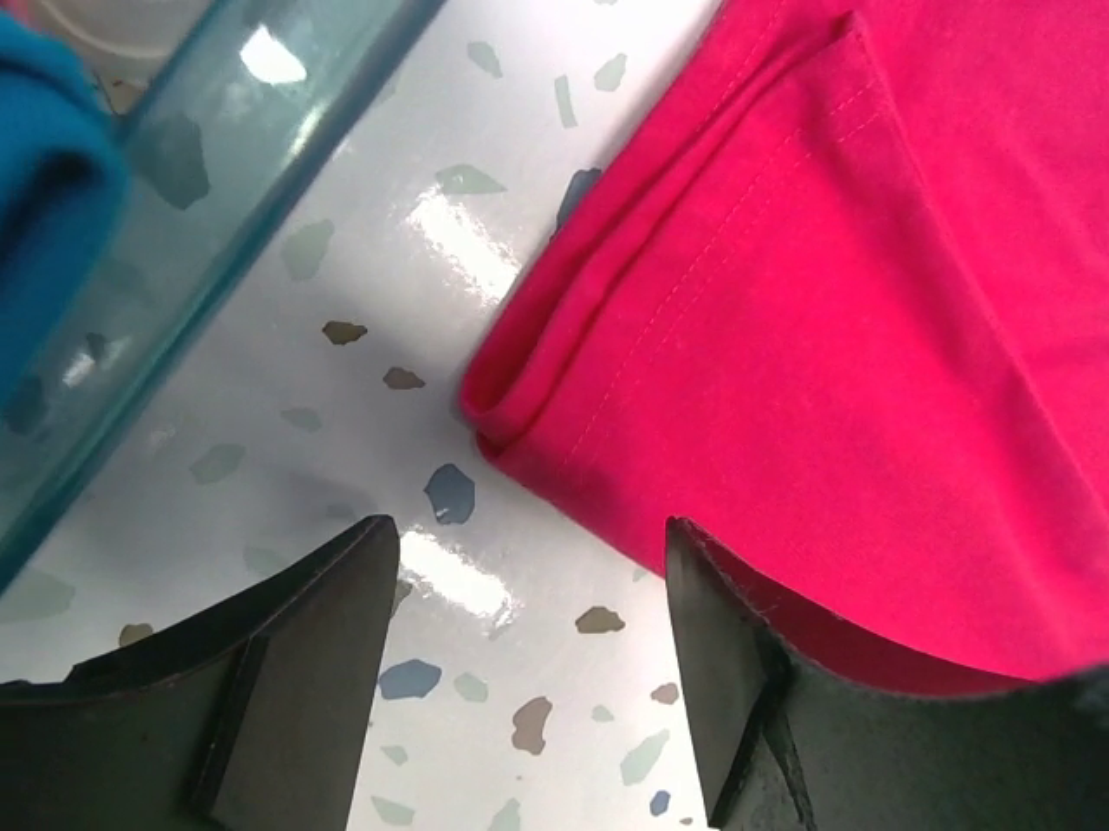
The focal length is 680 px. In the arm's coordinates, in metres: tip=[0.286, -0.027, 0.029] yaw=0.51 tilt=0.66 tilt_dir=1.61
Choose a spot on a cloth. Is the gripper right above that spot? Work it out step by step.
Cloth: at (810, 333)
Going straight down, the gripper lands at: (501, 496)
Error right in the image ≈ 0.086 m
Error up in the image ≈ 0.039 m
Image right, in the arm's axes = (cos(yaw), sin(yaw)) = (cos(0.51), sin(0.51)) = (0.873, 0.488)
Image up, in the arm's axes = (-sin(yaw), cos(yaw)) = (-0.488, 0.873)
Move = error right * image right + error up * image up = 0.086 * (0.873, 0.488) + 0.039 * (-0.488, 0.873) = (0.056, 0.076) m
New position = tip + move = (0.286, -0.027) + (0.056, 0.076) = (0.342, 0.049) m
Distance to move = sqrt(0.056^2 + 0.076^2) = 0.094 m
Lined up (within 0.02 m)? 0.094 >= 0.02, so no
